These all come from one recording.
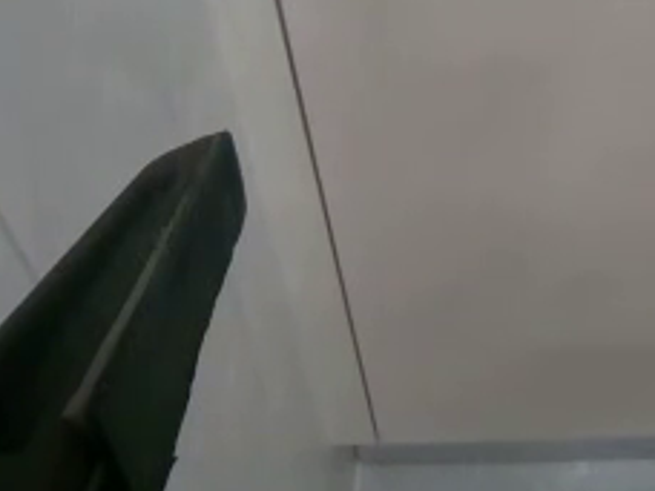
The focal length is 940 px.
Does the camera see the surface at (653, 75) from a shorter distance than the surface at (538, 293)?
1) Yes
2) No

1

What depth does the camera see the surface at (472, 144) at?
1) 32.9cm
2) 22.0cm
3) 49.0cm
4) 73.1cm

3

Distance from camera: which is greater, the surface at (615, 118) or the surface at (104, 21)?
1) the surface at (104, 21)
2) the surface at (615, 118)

2

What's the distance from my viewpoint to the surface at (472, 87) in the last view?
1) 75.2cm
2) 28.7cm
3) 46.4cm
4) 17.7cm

3

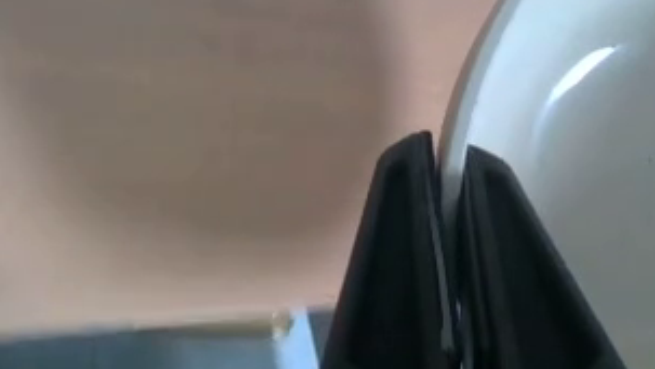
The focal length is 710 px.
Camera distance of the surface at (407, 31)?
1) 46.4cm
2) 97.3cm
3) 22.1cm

3

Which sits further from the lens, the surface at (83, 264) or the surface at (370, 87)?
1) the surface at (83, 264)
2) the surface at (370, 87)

2

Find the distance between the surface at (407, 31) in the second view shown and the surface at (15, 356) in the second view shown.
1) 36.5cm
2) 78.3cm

2

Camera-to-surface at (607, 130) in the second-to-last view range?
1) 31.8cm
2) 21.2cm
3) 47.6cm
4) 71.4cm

3

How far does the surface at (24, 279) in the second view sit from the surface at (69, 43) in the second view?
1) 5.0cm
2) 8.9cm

1

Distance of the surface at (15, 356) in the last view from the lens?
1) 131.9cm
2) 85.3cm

2

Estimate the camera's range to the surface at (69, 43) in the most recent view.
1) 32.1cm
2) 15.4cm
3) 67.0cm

2

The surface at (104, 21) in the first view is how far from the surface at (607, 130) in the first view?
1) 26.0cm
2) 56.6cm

1

